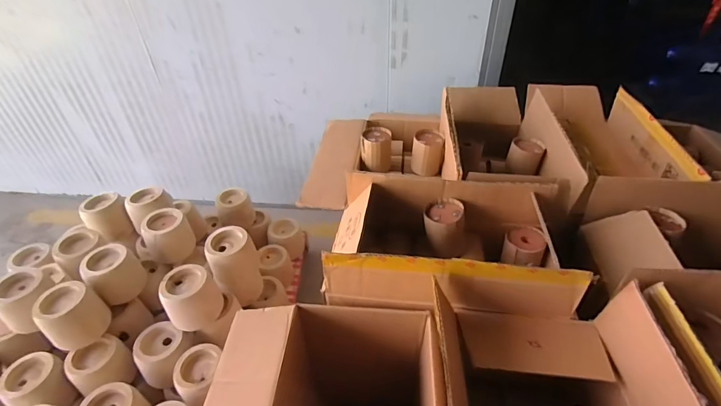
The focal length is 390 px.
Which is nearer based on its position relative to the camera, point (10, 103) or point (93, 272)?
point (93, 272)

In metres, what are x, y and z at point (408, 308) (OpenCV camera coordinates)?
(0.092, 0.203, 0.751)

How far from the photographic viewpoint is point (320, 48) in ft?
4.724

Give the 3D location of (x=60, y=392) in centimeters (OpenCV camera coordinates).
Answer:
(-75.2, 47.7, 97.4)

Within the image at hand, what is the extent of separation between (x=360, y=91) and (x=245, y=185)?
2.480 ft

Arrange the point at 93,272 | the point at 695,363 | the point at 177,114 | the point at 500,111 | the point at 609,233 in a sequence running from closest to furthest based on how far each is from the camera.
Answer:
1. the point at 695,363
2. the point at 609,233
3. the point at 93,272
4. the point at 500,111
5. the point at 177,114

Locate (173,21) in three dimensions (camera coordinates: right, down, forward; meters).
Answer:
(-0.681, -0.661, 1.414)

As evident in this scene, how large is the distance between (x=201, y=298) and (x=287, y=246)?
0.516 meters

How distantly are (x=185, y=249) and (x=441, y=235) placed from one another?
83.0 centimetres

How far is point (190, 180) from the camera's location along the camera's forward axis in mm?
1928

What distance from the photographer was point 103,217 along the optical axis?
1264mm

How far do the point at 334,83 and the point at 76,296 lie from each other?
1.081m

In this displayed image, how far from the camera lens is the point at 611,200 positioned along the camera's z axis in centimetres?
84.2

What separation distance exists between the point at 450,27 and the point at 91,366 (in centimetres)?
146.2

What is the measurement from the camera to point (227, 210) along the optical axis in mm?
1486

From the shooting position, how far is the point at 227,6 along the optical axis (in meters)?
1.360

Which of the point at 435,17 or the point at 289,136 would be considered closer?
the point at 435,17

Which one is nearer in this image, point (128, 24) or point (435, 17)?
point (435, 17)

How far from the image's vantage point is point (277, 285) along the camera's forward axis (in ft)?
4.274

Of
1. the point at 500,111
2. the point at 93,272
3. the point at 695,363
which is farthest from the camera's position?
the point at 500,111

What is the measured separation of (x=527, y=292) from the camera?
0.655m

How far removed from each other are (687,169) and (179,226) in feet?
4.338

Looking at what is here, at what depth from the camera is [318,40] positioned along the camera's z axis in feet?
4.661
